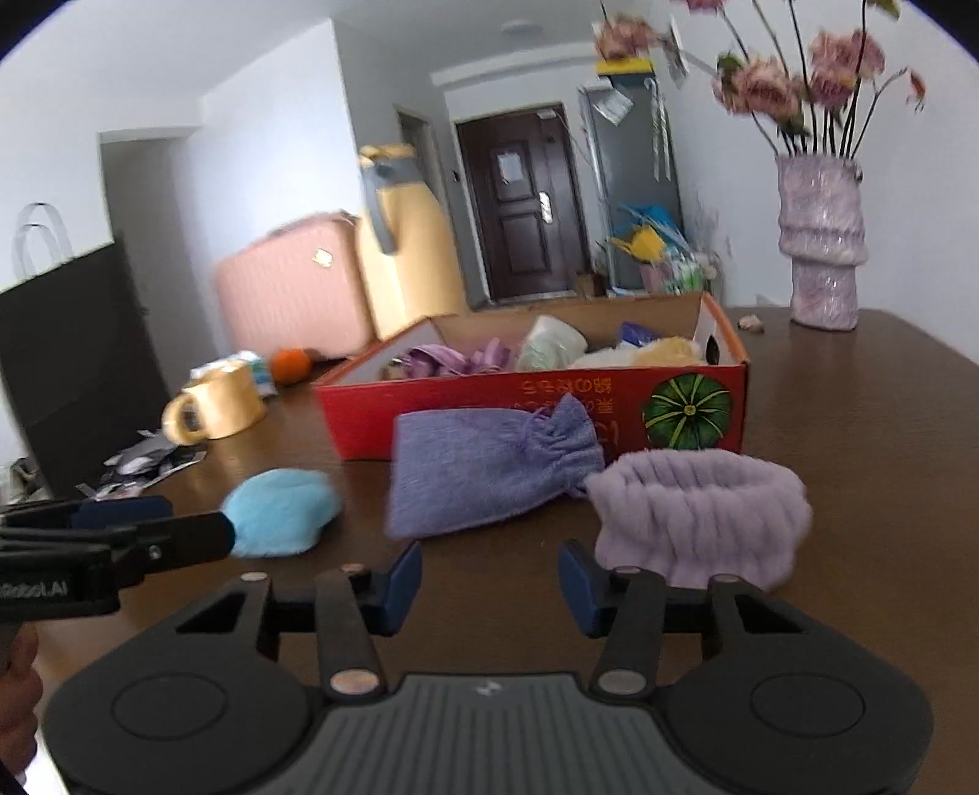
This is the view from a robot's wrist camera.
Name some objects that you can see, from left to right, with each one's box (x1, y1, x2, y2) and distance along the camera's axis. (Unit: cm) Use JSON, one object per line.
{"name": "yellow mug", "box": [162, 361, 266, 445], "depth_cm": 50.8}
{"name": "pink suitcase", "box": [216, 212, 375, 359], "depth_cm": 65.7}
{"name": "light blue cloth", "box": [222, 469, 342, 558], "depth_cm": 27.0}
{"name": "red cardboard box", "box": [314, 294, 748, 460], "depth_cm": 28.1}
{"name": "yellow thermal jug", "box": [358, 144, 468, 339], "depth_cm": 57.3}
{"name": "purple cloth", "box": [387, 395, 604, 539], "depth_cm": 26.7}
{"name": "purple cloth", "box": [403, 338, 512, 379], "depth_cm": 43.3}
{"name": "purple cloth", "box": [585, 449, 811, 590], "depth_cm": 16.7}
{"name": "pink flower", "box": [713, 80, 751, 114], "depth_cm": 44.4}
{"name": "pink ceramic vase", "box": [778, 155, 868, 331], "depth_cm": 41.9}

